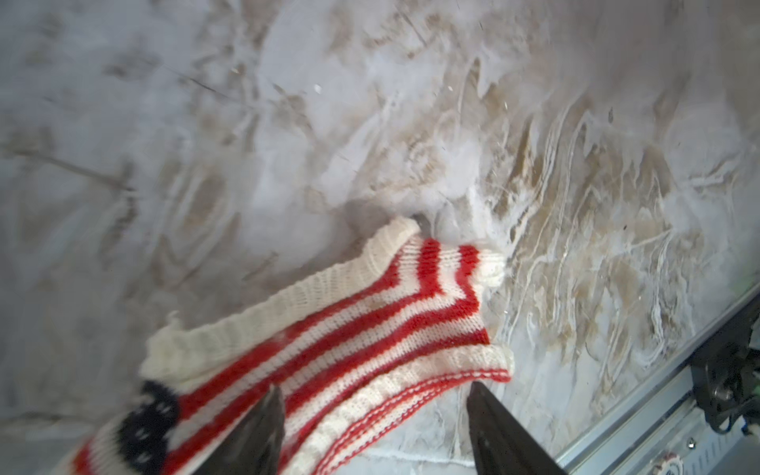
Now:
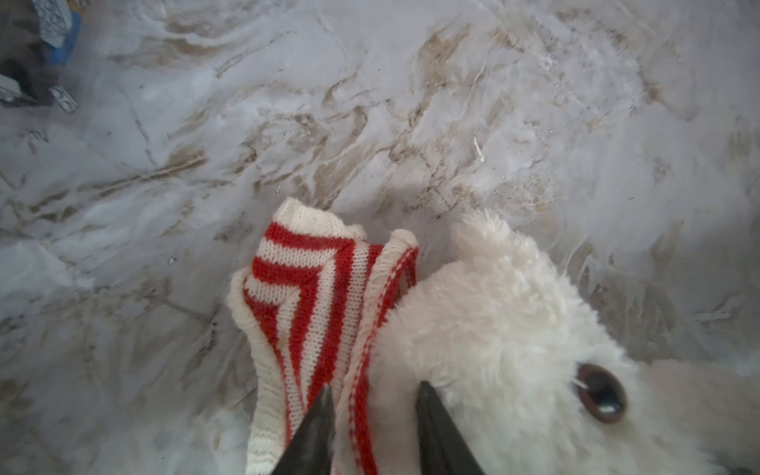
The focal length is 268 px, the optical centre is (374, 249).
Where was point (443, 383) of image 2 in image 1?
moved
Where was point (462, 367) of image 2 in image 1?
moved
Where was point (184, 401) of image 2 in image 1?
[108, 283]
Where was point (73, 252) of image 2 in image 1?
out of view
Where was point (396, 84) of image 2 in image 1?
out of view
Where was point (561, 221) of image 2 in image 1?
[558, 68]
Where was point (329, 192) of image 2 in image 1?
[261, 14]
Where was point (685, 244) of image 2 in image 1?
[690, 100]
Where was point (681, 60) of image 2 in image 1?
out of view
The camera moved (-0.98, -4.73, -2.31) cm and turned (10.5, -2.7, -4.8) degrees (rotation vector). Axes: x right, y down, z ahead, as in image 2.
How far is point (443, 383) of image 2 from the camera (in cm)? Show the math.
In image 1: it moved, so can't triangulate
Depth ≈ 8.4 cm
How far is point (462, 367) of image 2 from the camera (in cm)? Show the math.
In image 1: it moved, so can't triangulate
Depth ≈ 8.4 cm
